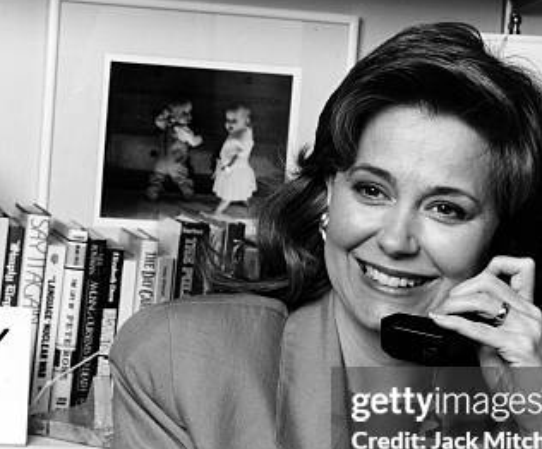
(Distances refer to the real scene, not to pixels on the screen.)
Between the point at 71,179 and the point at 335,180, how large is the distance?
0.76 metres

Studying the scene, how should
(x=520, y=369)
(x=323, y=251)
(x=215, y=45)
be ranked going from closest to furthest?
1. (x=520, y=369)
2. (x=323, y=251)
3. (x=215, y=45)

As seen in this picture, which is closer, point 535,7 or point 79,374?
point 79,374

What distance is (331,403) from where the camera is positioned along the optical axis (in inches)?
54.8

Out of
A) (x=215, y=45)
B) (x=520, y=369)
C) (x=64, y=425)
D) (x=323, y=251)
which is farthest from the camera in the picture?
(x=215, y=45)

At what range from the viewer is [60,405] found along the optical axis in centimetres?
190

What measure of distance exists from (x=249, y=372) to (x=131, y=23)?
0.91 meters

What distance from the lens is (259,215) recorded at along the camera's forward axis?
5.29ft

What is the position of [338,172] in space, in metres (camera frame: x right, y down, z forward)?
(0.07, -0.05, 1.46)

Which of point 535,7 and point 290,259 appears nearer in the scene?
point 290,259

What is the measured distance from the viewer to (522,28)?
90.0 inches

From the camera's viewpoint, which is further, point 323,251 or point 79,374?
point 79,374

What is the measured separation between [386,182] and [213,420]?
0.95 feet

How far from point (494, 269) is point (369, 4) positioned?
0.93m

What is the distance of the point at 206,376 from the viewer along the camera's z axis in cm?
135

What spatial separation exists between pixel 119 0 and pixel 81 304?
50 centimetres

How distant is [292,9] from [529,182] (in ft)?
2.79

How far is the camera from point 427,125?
4.54 feet

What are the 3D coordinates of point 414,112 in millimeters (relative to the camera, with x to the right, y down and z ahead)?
(140, -110, 1396)

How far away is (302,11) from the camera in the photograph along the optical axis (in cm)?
220

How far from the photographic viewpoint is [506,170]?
4.65 feet

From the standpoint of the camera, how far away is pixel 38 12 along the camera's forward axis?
210 centimetres

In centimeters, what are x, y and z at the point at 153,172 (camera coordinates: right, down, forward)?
(-18, -8, 216)
